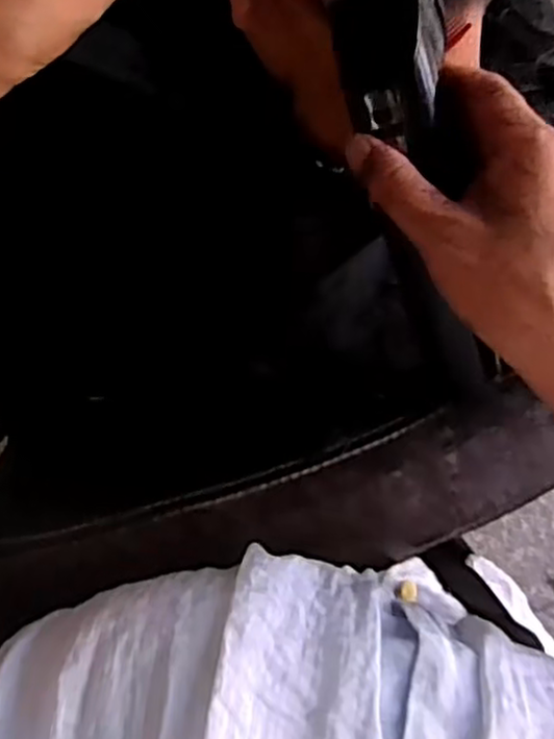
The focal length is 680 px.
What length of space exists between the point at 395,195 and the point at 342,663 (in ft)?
0.515

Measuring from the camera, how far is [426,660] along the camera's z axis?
263 mm

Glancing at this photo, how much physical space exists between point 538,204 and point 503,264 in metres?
0.023

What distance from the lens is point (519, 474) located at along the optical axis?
41.5cm

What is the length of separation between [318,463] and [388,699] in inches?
6.31

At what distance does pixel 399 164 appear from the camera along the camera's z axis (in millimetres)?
260

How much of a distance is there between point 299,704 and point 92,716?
64mm

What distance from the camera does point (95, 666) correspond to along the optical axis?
0.249 meters

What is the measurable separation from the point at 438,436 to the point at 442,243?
17.4 cm

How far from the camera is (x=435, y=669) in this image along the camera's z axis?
26.2 centimetres

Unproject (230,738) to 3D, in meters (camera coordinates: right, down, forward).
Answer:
(-0.017, 0.097, 0.223)

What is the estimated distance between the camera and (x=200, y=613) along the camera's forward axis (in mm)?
265

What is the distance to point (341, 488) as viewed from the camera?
398mm

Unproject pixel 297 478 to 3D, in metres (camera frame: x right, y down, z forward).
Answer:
(0.006, 0.051, 0.397)

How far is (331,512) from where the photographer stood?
395mm

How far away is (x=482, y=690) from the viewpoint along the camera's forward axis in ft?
0.862

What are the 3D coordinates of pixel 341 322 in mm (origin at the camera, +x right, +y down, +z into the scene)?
(30, -30, 370)
